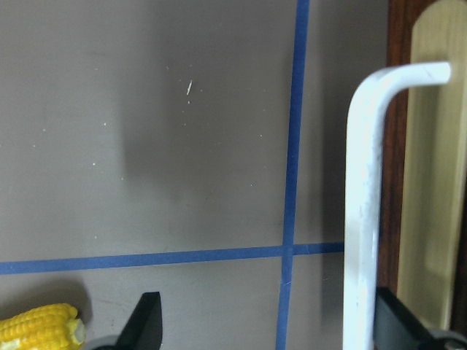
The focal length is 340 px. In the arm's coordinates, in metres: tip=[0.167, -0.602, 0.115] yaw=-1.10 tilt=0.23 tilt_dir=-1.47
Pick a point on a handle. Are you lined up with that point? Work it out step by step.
Handle: at (373, 95)
Spot straight below the gripper: (219, 219)
Gap right in the picture ≈ 0.031 m
Gap up in the picture ≈ 0.091 m
Picture right, in the arm's axes = (cos(yaw), sin(yaw)) = (cos(-1.10), sin(-1.10)) = (0.454, -0.891)
Picture up, in the arm's axes = (-sin(yaw), cos(yaw)) = (0.891, 0.454)
Move = gap right · picture right + gap up · picture up = 0.031 · (0.454, -0.891) + 0.091 · (0.891, 0.454) = (0.095, 0.014) m
Goal = tip + move = (0.167, -0.602) + (0.095, 0.014) = (0.262, -0.588) m
Length of the move = √(0.095² + 0.014²) = 0.096 m
Lined up (within 0.02 m)? 0.096 ≥ 0.02, so no
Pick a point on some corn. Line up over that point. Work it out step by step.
Corn: at (51, 327)
Spot straight below the gripper: (219, 219)
Gap right in the picture ≈ -0.123 m
Gap up in the picture ≈ -0.054 m
Picture right, in the arm's axes = (cos(yaw), sin(yaw)) = (cos(-1.10), sin(-1.10)) = (0.454, -0.891)
Picture up, in the arm's axes = (-sin(yaw), cos(yaw)) = (0.891, 0.454)
Move = gap right · picture right + gap up · picture up = -0.123 · (0.454, -0.891) + (-0.054) · (0.891, 0.454) = (-0.104, 0.085) m
Goal = tip + move = (0.167, -0.602) + (-0.104, 0.085) = (0.063, -0.517) m
Length of the move = √((-0.104)² + 0.085²) = 0.134 m
Lined up already (within 0.02 m)? 0.134 ≥ 0.02, so no
